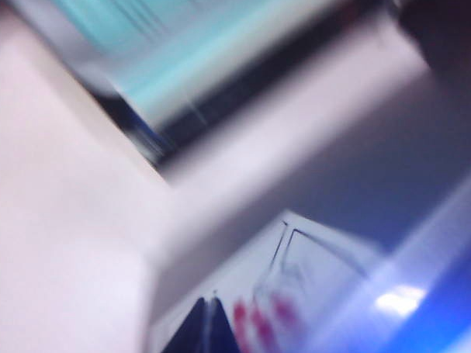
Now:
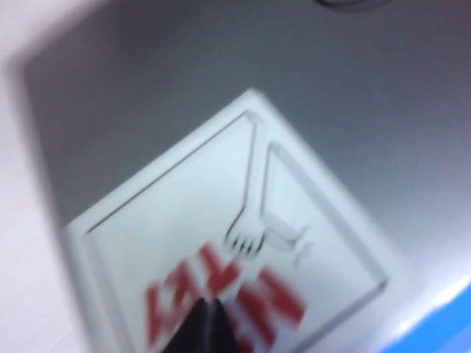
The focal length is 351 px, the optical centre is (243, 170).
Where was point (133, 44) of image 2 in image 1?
[241, 239]
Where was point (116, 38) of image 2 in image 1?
[229, 236]
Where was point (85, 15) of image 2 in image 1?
[209, 222]
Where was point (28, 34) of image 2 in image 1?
[164, 234]
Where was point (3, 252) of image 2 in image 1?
out of view
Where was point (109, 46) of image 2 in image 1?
[225, 242]
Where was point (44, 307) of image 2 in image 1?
out of view
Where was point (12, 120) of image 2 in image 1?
[148, 298]
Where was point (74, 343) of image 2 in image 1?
out of view
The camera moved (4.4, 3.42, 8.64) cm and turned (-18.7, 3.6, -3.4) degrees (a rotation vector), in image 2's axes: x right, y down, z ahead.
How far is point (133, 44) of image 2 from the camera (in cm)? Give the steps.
Same point in image 1: (241, 239)
Lens distortion: small
With the camera's turn undone = (241, 239) rotated by (18.7, -3.6, 3.4) degrees = (218, 122)
Parallax in x = 218 - 133 = 85 px
Pixels from centre = 218 - 243 = -25 px
Depth = (focal length * move right - pixels from centre * move ahead) / parallax = (351 * 4.4 - (-25) * 8.64) / 85 = (1544.4 - (-216)) / 85 = 1760.4 / 85 = 20.7 cm
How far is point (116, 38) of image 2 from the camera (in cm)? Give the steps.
Same point in image 1: (229, 236)
Lens distortion: small
With the camera's turn undone = (229, 236) rotated by (18.7, -3.6, 3.4) degrees = (206, 119)
Parallax in x = 206 - 116 = 90 px
Pixels from centre = 206 - 243 = -37 px
Depth = (focal length * move right - pixels from centre * move ahead) / parallax = (351 * 4.4 - (-37) * 8.64) / 90 = (1544.4 - (-319.68)) / 90 = 1864.08 / 90 = 20.7 cm
